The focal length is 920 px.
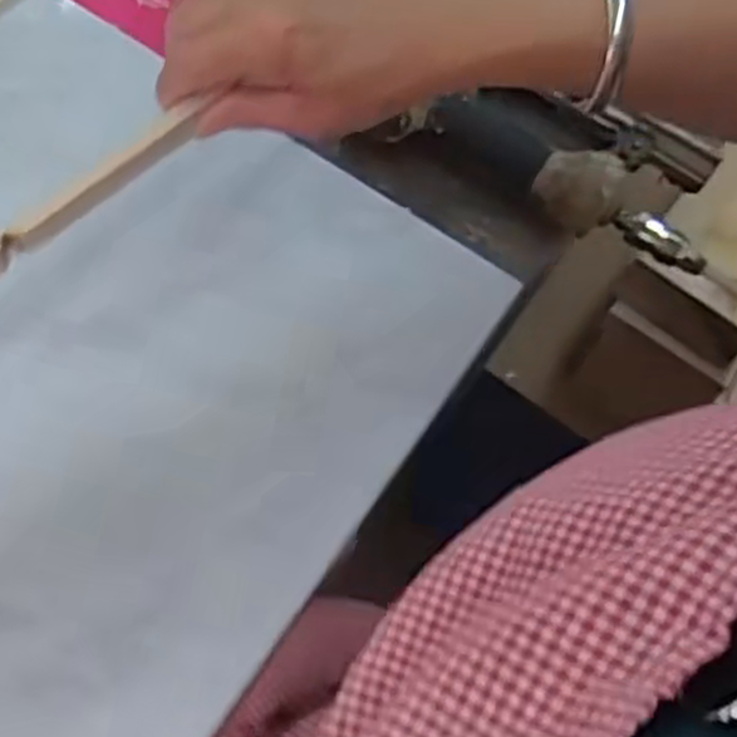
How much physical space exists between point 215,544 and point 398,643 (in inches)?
8.54

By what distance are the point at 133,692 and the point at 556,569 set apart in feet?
0.817

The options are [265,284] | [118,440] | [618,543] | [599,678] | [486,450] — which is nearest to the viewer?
[599,678]

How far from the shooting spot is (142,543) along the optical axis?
47.5cm

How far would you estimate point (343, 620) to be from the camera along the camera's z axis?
56.3 centimetres

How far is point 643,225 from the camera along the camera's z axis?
59.4cm

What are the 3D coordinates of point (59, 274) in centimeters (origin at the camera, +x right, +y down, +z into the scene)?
(-18.0, -5.3, 51.5)

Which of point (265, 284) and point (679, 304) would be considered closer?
point (265, 284)

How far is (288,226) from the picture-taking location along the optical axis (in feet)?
1.855

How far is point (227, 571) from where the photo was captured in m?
0.477

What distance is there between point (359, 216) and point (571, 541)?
349 mm

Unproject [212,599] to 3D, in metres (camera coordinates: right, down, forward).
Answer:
(-0.078, 0.110, 0.468)

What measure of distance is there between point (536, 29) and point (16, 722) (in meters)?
0.379

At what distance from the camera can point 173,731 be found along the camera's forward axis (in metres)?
0.430

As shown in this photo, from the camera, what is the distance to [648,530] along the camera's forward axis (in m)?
0.254

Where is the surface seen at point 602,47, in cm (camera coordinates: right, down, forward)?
(9.8, -13.5, 38.7)

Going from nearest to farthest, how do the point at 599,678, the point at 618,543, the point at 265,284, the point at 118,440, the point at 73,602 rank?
1. the point at 599,678
2. the point at 618,543
3. the point at 73,602
4. the point at 118,440
5. the point at 265,284

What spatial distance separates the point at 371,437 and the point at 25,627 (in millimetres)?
204

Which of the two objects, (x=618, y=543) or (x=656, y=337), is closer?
(x=618, y=543)

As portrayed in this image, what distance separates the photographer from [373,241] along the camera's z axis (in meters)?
0.573

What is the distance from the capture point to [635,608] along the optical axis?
233 mm

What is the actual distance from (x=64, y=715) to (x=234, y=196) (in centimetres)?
29.7

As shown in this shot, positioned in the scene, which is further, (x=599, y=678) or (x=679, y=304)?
(x=679, y=304)
